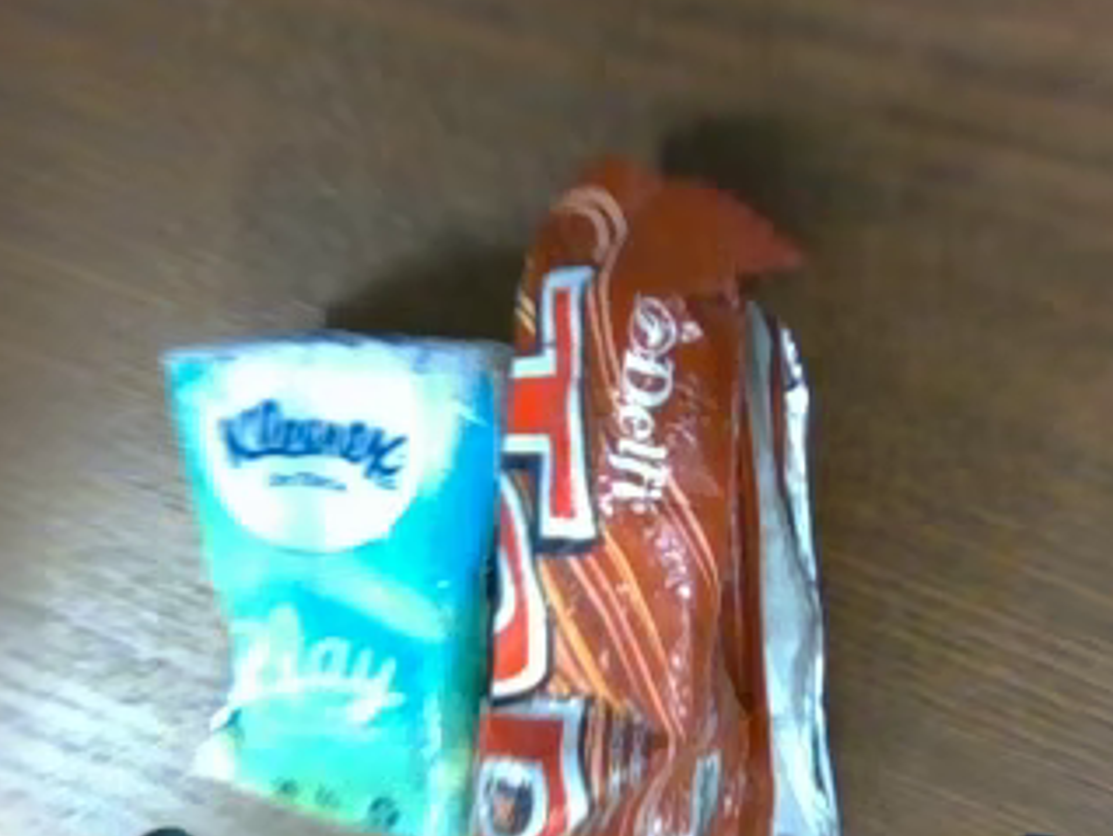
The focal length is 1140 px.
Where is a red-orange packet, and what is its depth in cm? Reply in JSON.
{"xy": [656, 813], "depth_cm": 14.7}
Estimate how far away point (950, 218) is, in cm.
15.1
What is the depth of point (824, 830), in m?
0.164
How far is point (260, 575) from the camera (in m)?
0.161
